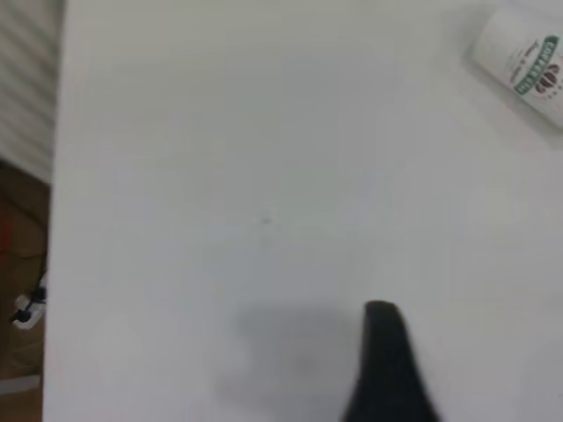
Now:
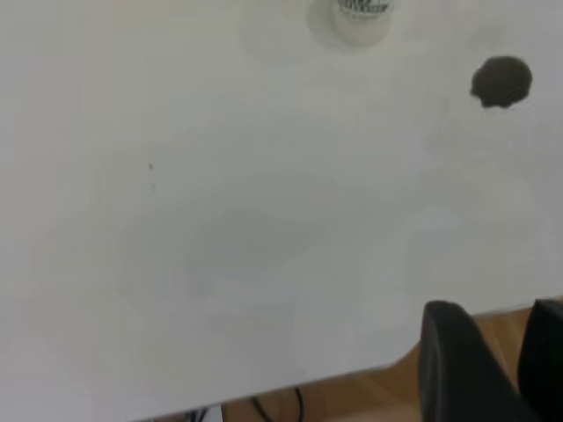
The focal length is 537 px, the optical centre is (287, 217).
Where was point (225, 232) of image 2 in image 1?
[336, 306]
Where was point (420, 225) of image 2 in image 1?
[548, 332]
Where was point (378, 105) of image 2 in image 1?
[522, 179]
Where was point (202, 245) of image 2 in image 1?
[311, 317]
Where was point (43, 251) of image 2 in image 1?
[158, 298]
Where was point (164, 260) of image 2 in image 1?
[273, 327]
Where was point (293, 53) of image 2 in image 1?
[431, 101]
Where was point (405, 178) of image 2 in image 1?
[540, 275]
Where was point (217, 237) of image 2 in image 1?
[327, 311]
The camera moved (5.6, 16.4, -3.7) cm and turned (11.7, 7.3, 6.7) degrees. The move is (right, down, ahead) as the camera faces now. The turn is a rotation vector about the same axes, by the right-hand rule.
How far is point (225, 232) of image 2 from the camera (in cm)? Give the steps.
Match in image 1: (336, 306)
Lens distortion: small
Without the rotation = (336, 306) rotated by (-11.7, -7.3, -6.7) degrees = (285, 421)
Disparity in y = 421 - 232 = 189 px
Pixels from centre = 421 - 217 = 204 px
Depth = (focal length · move down - pixels from centre · move ahead) / disparity = (537 · 16.4 - 204 · (-3.7)) / 189 = (8806.8 - (-754.8)) / 189 = 9561.6 / 189 = 50.6 cm
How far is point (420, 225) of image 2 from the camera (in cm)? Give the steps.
Match in image 1: (548, 332)
Lens distortion: small
Without the rotation = (548, 332) rotated by (-11.7, -7.3, -6.7) degrees = (498, 415)
Disparity in y = 415 - 225 = 190 px
Pixels from centre = 415 - 217 = 198 px
Depth = (focal length · move down - pixels from centre · move ahead) / disparity = (537 · 16.4 - 198 · (-3.7)) / 190 = (8806.8 - (-732.6)) / 190 = 9539.4 / 190 = 50.2 cm
